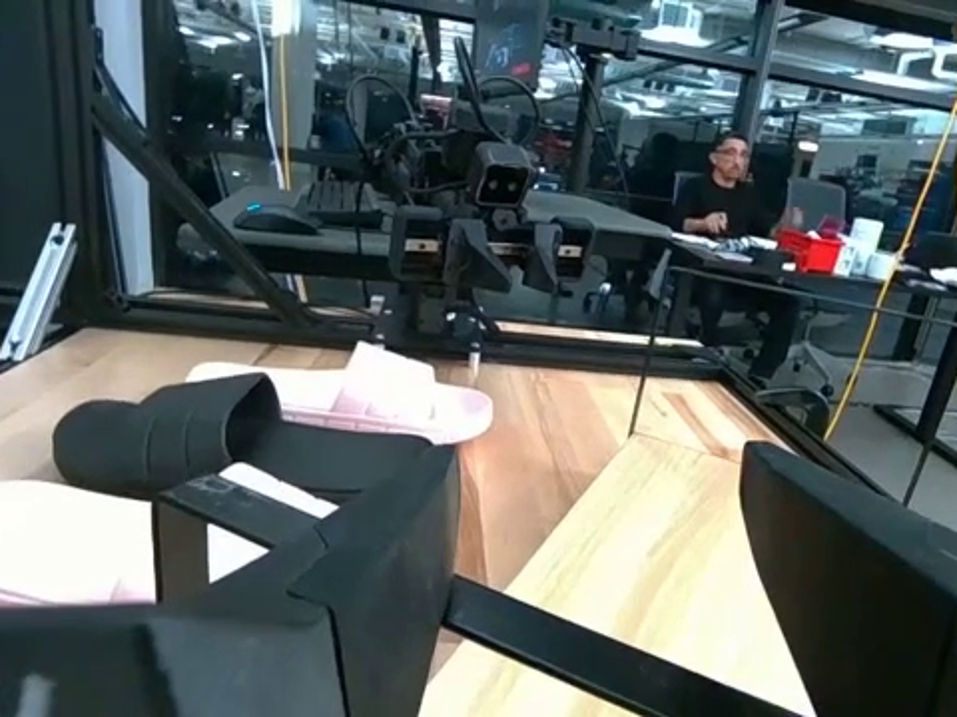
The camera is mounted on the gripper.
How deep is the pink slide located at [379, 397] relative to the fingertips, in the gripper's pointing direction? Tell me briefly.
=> Close to 372 mm.
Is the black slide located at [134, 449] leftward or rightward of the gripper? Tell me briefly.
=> Left for the black slide located at [134, 449].
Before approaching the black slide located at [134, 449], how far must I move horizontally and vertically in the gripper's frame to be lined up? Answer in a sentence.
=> Move 267 mm left and 135 mm down.
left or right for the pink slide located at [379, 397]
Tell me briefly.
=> Left.
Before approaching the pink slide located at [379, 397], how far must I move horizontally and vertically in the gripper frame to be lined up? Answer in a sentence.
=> Shift 144 mm left and 152 mm down.
